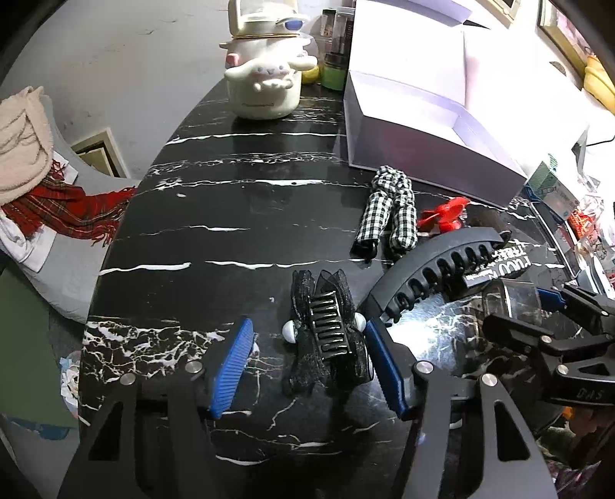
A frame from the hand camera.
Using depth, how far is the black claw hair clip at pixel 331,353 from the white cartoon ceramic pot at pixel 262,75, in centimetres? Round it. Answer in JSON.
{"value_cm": 26}
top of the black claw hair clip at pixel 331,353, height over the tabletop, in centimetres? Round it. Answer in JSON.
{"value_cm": 3}
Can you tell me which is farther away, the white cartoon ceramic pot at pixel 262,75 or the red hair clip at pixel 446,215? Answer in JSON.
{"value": "white cartoon ceramic pot"}
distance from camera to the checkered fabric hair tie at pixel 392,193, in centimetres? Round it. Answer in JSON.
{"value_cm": 17}
